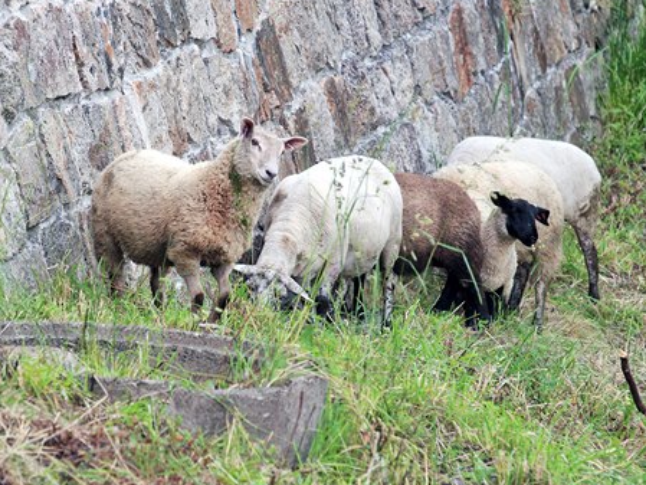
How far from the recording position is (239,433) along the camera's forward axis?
940 centimetres

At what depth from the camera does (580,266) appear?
20266mm

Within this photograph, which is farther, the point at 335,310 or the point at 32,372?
the point at 335,310

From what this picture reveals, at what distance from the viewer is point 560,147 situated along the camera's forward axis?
20.2 metres

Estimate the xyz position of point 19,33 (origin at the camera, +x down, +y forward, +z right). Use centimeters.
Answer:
(-79, 1285, -115)

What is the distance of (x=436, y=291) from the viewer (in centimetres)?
1863

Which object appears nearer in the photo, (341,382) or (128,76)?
(341,382)

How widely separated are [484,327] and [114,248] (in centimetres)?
295

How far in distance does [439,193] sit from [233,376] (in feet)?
23.8

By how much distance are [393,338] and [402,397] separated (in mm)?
1306

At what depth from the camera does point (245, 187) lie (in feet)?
42.6

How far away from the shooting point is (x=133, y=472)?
8.82 m

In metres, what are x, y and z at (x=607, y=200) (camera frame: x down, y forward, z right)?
(-0.28, 22.53, 1.89)

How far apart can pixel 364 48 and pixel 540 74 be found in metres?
5.19

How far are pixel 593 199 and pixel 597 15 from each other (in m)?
6.61

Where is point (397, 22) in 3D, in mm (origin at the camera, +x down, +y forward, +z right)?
(-1307, 20162, 444)

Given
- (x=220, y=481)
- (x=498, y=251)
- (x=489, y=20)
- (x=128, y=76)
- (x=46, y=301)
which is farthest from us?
(x=489, y=20)

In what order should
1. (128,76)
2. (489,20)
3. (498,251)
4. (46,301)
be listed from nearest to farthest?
(46,301), (128,76), (498,251), (489,20)

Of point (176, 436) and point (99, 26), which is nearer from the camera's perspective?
point (176, 436)

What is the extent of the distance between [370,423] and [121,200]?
2.75 metres

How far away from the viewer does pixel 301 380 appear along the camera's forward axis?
31.9 feet

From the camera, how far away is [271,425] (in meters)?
9.55

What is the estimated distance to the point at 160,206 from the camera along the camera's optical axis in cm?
1284
